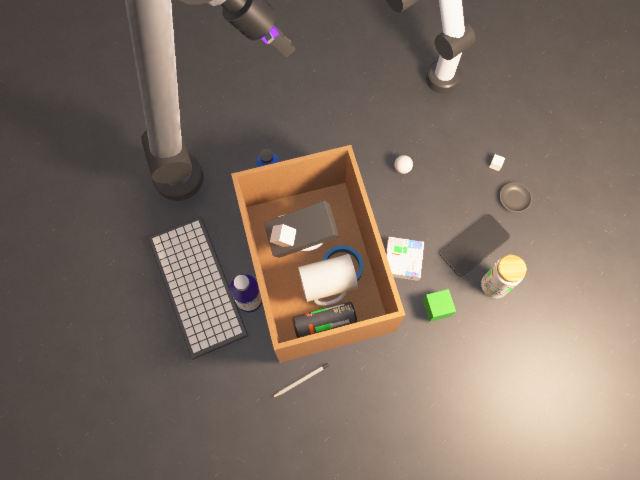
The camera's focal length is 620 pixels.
[request] Camera-wise, the ball at column 403, row 164 or the jar at column 503, row 276, which is closer?
[reply] the jar
[request] Could you tell me how far apart the ball at column 403, row 164 and the cube at column 439, row 305 really are?
[reply] 1.1 ft
[request] From this vantage point, how far off is the cube at column 439, row 305?
[reply] 4.3 ft
[request] I'm wondering how far the box at column 405, row 257 is from the jar at column 503, row 276.
[reply] 0.7 ft
[request] Point column 325, row 262 is how far from point column 310, row 450?
[reply] 1.3 ft
[request] How far back from the lens is the box at column 405, row 257?
[reply] 4.5 ft
[request] At what distance from the camera does point column 371, row 124 appear?
[reply] 5.0 ft
[request] Determine whether point column 325, row 262 is positioned at a distance of less than 10 ft from the camera. Yes or no?
[reply] yes
